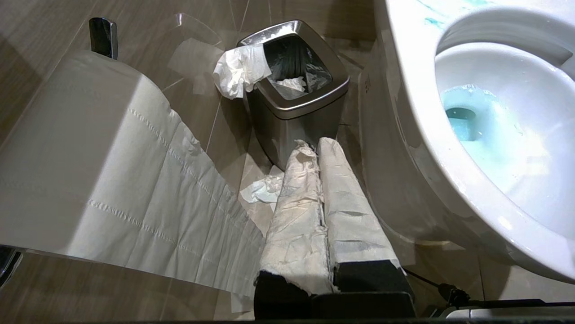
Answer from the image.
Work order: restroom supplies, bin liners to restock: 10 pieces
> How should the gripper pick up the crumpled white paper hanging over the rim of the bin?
Pinch it gently so it doesn't tear.
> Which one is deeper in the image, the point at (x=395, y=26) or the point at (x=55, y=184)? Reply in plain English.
Probably the point at (x=395, y=26).
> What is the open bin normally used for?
Holding rubbish
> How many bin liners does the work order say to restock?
10 pieces
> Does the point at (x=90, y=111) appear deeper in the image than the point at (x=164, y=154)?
no
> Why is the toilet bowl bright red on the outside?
It isn't red; it's white.
